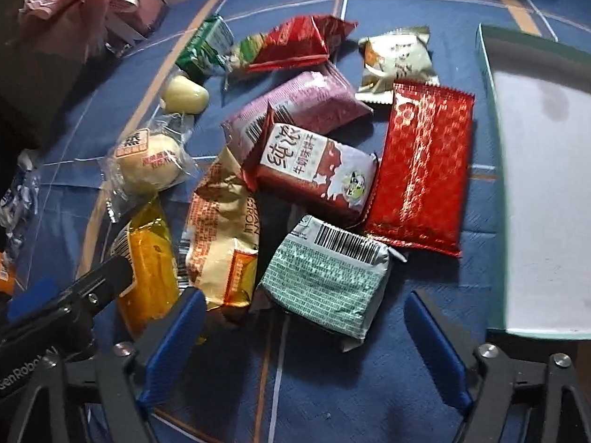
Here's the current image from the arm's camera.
* **estimated width of the green packet at <327, 273> (cm):** 6.2
* **dist the green packet at <327, 273> to the blue cloth at <270, 398> (cm):** 8.8
